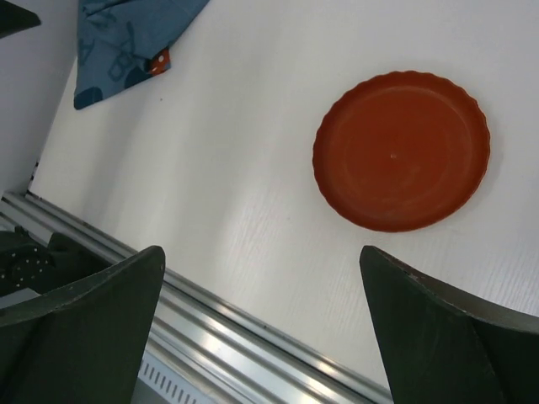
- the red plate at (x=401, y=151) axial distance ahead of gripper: 19 cm
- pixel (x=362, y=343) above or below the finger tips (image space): Below
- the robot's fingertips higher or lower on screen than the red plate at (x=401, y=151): Lower
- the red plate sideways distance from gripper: Right 15 cm
